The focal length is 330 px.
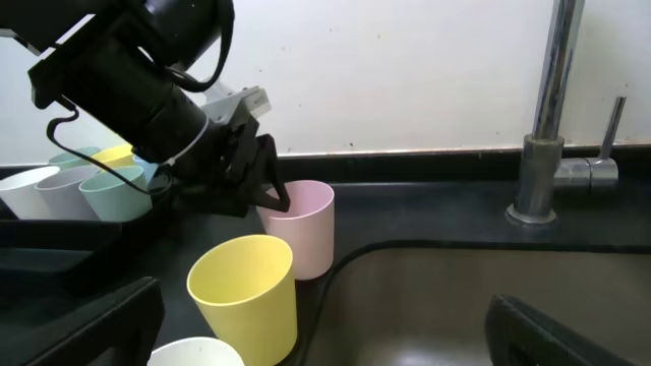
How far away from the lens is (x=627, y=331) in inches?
10.01

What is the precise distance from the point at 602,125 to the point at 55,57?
579 mm

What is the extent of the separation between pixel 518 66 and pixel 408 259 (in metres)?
0.291

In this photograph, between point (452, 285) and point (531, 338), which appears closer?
point (531, 338)

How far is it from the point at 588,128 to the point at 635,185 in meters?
0.089

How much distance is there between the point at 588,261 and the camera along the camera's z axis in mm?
321

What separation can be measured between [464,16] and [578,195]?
262mm

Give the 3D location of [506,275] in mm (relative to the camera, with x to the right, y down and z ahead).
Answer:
(175, 85, 317)

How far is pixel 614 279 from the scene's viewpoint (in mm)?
299

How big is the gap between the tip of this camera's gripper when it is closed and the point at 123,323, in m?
0.052

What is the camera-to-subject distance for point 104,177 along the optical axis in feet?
1.461

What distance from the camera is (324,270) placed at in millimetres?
340

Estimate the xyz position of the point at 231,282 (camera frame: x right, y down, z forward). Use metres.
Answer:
(-0.076, 0.079, 0.273)

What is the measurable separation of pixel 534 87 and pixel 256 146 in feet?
1.230

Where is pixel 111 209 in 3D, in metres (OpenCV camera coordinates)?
(-0.261, 0.029, 0.406)

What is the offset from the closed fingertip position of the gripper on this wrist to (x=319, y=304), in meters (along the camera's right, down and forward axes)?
(-0.004, 0.073, 0.205)

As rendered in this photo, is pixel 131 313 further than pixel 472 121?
No

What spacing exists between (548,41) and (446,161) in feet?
0.629

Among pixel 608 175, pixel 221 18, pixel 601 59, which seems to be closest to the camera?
pixel 221 18

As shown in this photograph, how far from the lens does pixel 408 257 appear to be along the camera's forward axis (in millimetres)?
353

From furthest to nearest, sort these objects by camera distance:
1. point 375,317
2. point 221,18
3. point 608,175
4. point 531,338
point 608,175, point 375,317, point 221,18, point 531,338

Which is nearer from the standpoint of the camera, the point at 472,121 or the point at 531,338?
the point at 531,338

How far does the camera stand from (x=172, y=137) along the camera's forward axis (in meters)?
0.241

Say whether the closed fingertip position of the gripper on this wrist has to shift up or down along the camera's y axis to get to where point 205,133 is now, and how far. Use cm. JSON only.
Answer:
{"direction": "up", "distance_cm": 7.5}

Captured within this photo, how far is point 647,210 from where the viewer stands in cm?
36.7

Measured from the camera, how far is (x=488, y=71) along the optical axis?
1.421 ft

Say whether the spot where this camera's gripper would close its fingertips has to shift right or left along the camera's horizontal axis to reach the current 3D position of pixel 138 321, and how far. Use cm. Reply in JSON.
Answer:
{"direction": "left", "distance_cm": 4.8}
